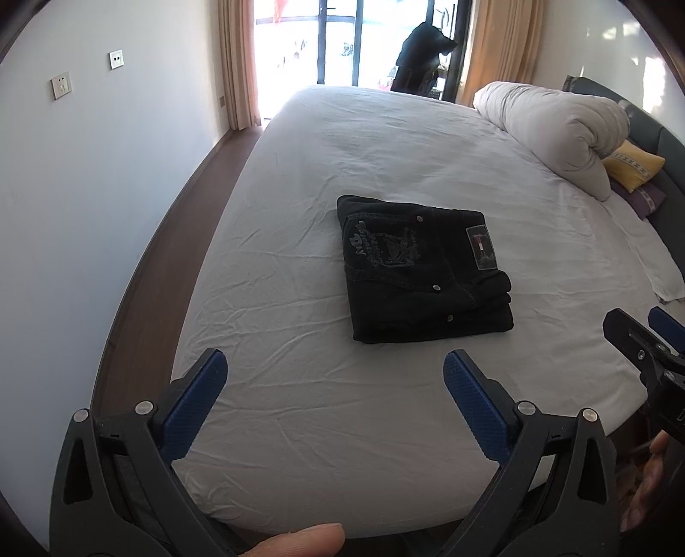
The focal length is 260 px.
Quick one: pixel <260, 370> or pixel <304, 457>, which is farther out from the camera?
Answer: Pixel <260, 370>.
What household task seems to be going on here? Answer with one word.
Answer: Folding
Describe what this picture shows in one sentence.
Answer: A folded black garment lies on a bed with a white sheet, with gripper jaws in the foreground and a bright window with curtains at the far end of the room.
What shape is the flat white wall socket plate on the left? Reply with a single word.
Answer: Square
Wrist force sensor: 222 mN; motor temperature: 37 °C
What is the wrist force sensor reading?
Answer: 222 mN
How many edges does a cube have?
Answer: A cube has twelve edges.
